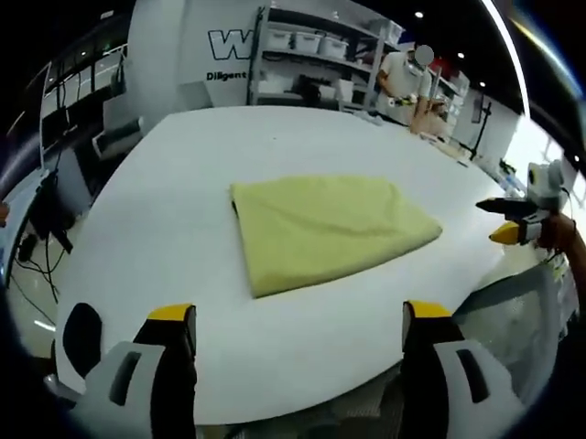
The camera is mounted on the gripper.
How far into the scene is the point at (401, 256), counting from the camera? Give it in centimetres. 27.0 cm.
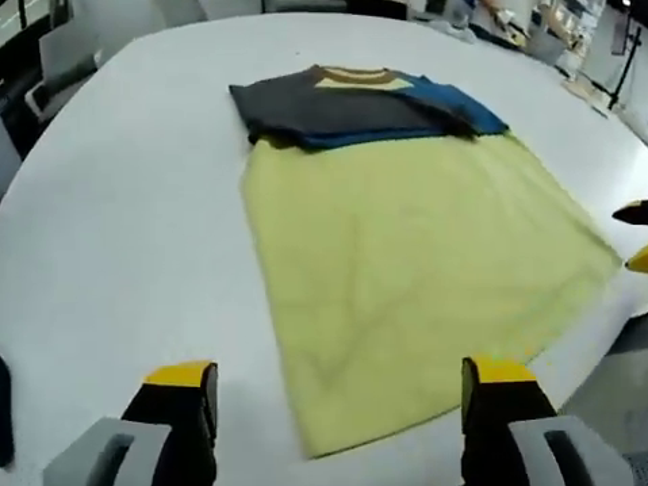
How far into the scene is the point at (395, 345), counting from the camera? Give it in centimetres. 15.3 cm.
